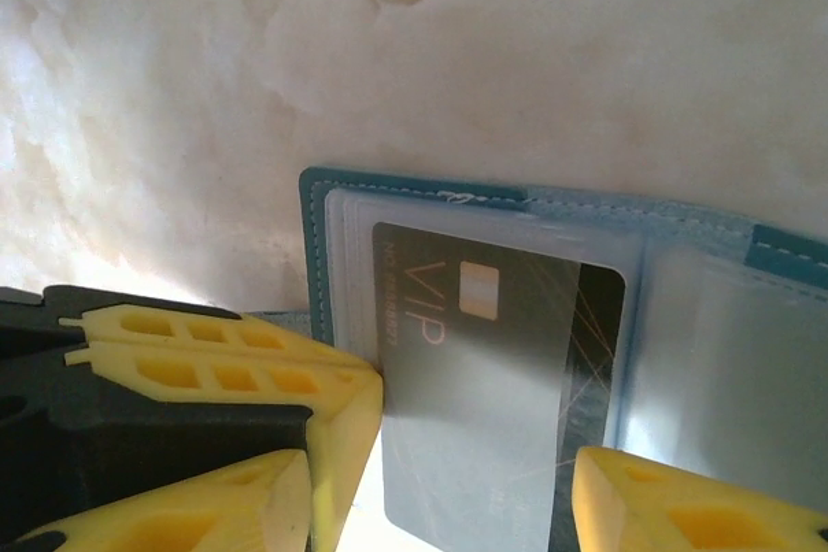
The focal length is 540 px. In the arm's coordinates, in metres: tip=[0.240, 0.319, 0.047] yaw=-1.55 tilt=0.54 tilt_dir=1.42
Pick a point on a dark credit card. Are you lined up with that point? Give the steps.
Dark credit card: pixel (498, 336)
Where the gripper would land: (504, 397)
Error right in the image ≈ -0.003 m
Error up in the image ≈ 0.014 m
Image right, in the arm's axes = (cos(yaw), sin(yaw)) = (cos(-1.55), sin(-1.55)) = (0.021, -1.000)
Image up, in the arm's axes = (-sin(yaw), cos(yaw)) = (1.000, 0.021)
Move = error right × image right + error up × image up = -0.003 × (0.021, -1.000) + 0.014 × (1.000, 0.021) = (0.014, 0.003) m
Target = tip + move = (0.240, 0.319) + (0.014, 0.003) = (0.254, 0.322) m
Length of the move = √(0.014² + 0.003²) = 0.014 m
Lined up (within 0.02 m)? 0.014 < 0.02, so yes
